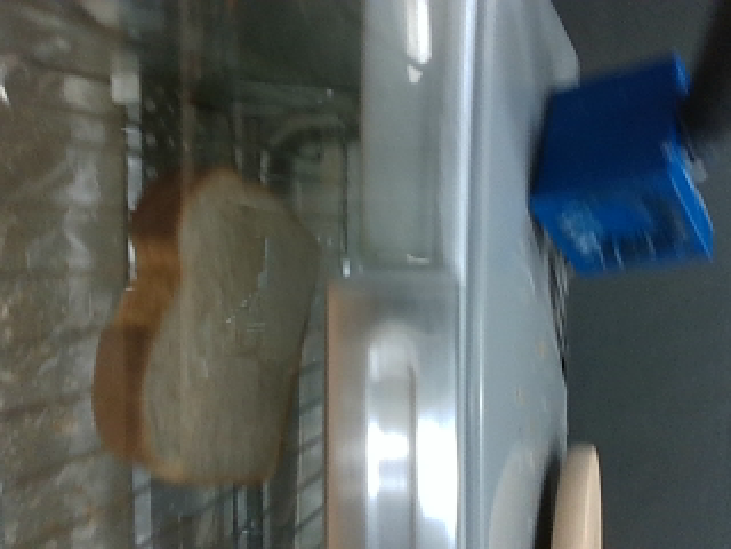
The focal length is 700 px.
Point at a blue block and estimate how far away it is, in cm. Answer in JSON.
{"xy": [613, 165], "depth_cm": 19.4}
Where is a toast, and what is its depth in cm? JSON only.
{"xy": [211, 332], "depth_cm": 22.9}
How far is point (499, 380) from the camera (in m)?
0.179
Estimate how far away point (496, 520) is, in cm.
18.1
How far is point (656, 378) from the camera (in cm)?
44.3
